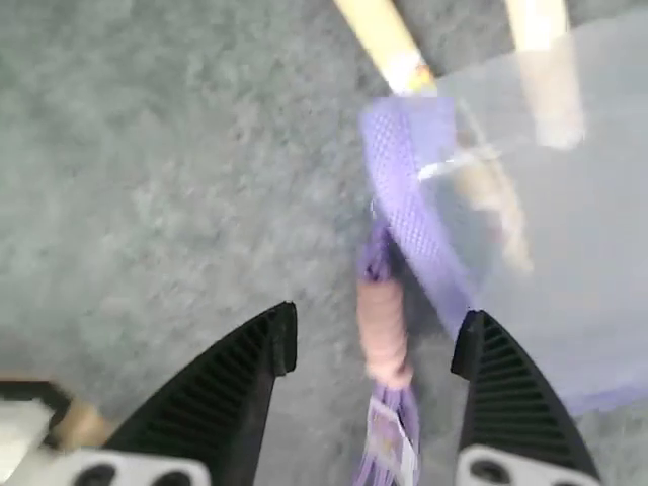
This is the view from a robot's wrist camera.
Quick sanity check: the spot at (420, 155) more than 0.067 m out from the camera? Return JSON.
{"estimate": true}
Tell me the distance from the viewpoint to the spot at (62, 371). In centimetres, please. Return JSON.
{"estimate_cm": 18.9}
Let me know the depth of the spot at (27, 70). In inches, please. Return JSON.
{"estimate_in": 5.3}
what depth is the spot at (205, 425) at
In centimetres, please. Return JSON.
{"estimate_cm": 8.9}
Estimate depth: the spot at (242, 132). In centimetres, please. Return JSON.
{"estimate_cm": 14.5}
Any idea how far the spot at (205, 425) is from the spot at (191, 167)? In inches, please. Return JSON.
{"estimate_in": 3.4}
